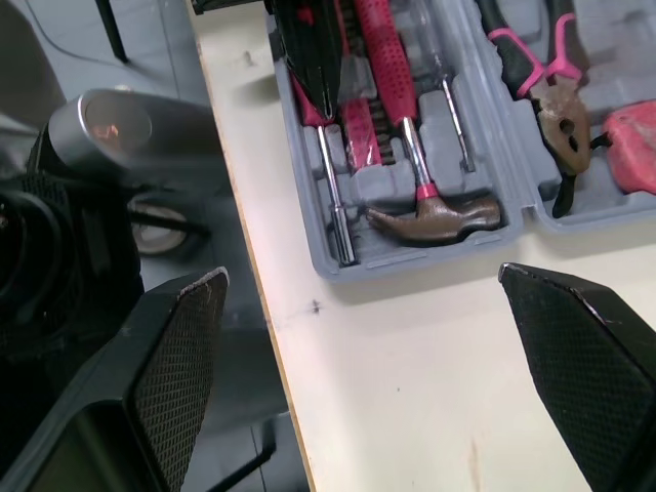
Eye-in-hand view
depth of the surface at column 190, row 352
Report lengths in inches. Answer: Looks like 3.0 inches.
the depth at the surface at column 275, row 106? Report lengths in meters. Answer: The depth is 0.267 meters.
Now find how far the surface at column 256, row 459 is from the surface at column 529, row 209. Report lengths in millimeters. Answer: That's roughly 819 millimeters.
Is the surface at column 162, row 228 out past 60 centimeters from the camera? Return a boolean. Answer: True
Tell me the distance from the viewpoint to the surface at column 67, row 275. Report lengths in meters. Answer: I'd say 0.253 meters.
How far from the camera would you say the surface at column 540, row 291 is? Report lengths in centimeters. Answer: Roughly 8.6 centimeters from the viewpoint.
